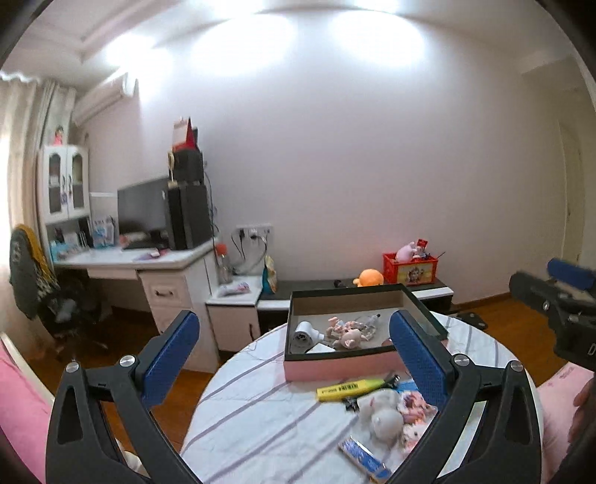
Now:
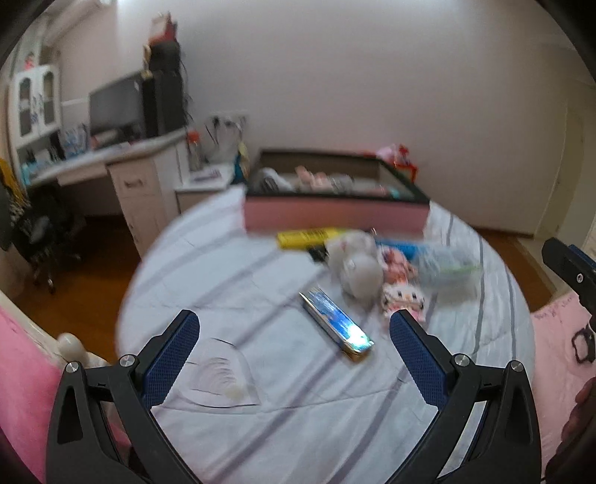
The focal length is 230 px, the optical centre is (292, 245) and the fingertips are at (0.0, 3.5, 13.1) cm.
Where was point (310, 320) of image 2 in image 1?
[345, 460]
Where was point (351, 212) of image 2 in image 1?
[378, 362]
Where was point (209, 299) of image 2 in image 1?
[262, 448]
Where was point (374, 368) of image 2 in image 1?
out of view
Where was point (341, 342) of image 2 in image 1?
[368, 474]
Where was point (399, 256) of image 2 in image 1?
[418, 399]
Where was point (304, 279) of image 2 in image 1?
[340, 428]
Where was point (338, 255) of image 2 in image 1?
[366, 411]
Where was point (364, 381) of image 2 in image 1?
out of view
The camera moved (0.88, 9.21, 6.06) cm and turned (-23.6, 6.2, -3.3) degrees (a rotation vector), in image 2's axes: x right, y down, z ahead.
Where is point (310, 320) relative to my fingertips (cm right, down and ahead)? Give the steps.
Match in image 1: (345, 460)
Lens distortion: too large to triangulate
Estimated depth: about 19.8 cm
Right of the camera: about 1.6 cm
Down from the camera: about 6.7 cm
From the fingertips = (right, down, depth) - fingertips = (1.6, 6.7, 19.8) - (0.0, 3.5, 13.1) = (1.6, 3.2, 6.7) cm
If I closed now, would that point be between the fingertips? no
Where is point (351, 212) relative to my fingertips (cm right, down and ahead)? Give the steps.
Match in image 1: (378, 362)
Lens distortion: too large to triangulate
Estimated depth: about 30.9 cm
Right of the camera: about 8.3 cm
Down from the camera: about -4.5 cm
From the fingertips = (right, down, depth) - fingertips = (8.3, -4.5, 30.9) - (0.0, 3.5, 13.1) = (8.3, -8.0, 17.8) cm
If I closed now, would that point be between the fingertips? no
